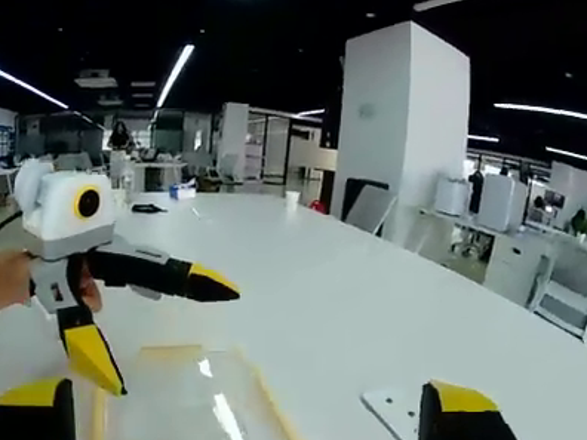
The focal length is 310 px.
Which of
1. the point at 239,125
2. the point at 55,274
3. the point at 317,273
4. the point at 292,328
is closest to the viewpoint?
the point at 55,274

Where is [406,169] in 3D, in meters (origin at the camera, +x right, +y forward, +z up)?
(1.054, 2.741, 0.476)

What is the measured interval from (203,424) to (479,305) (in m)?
0.67

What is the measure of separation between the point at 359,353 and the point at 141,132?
24.748 ft

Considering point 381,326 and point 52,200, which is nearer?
point 52,200

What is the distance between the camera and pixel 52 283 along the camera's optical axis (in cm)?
16.7

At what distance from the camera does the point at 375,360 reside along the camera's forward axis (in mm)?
407

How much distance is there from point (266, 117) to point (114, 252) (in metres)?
7.20

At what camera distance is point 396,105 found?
275.7 centimetres

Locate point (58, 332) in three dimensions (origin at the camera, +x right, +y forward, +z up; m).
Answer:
(-0.145, 0.144, -0.068)

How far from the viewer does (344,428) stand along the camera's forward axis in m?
0.28

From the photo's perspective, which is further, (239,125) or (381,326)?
(239,125)

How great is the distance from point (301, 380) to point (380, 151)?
2.88m

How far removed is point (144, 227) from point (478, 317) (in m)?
0.99

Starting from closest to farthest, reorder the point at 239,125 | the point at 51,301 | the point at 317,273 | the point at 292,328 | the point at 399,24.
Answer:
1. the point at 51,301
2. the point at 292,328
3. the point at 317,273
4. the point at 399,24
5. the point at 239,125

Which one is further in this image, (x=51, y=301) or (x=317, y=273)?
(x=317, y=273)

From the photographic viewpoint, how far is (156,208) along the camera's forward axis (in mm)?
1225

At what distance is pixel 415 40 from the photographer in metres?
2.55

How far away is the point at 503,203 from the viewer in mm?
1933

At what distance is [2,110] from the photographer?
4618 millimetres

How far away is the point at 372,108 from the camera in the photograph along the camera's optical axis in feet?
9.90

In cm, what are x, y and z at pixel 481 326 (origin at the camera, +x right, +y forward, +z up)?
(39.4, 53.2, -20.2)

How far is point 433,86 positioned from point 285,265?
2875 millimetres
